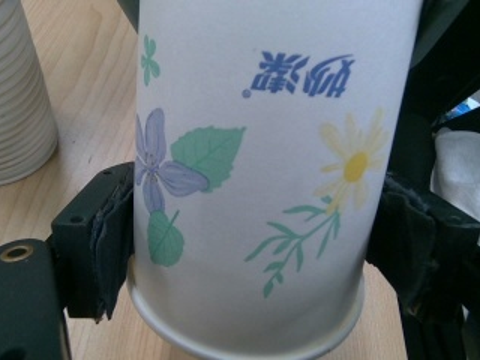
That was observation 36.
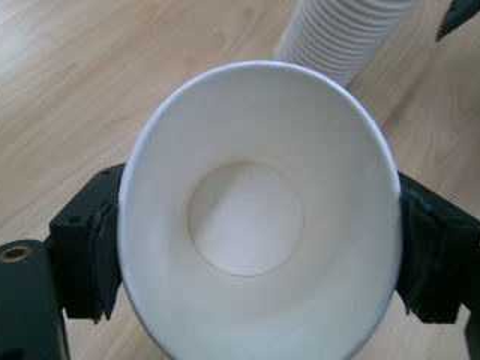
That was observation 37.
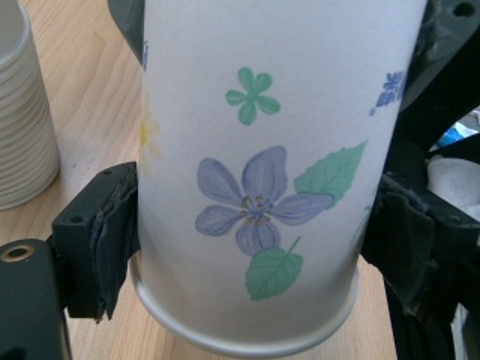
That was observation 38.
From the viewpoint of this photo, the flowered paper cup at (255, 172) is 7 cm away.
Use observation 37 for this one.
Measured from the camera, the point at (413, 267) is 8 cm away.
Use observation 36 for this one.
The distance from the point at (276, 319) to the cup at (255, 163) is 4 cm.
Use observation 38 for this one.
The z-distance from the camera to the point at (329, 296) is 9 cm.
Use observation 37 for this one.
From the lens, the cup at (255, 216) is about 14 cm away.
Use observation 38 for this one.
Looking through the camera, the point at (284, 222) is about 7 cm away.
